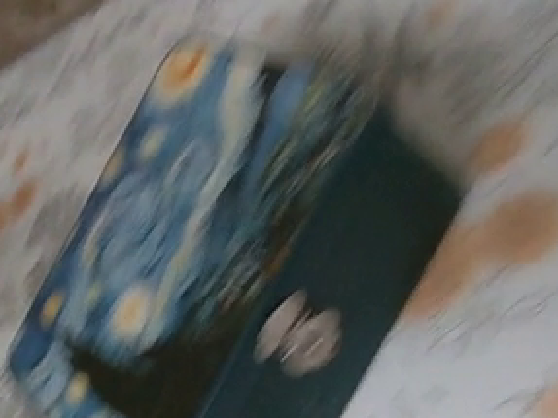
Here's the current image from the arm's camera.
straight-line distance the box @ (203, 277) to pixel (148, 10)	12.0 inches
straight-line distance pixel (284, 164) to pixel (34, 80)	15.4 inches
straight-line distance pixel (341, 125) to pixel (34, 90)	15.7 inches
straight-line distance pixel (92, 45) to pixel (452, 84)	12.3 inches
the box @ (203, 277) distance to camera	10.8 inches
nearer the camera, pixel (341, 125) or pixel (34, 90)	Pixel (341, 125)
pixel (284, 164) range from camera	10.7 inches
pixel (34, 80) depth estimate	23.6 inches
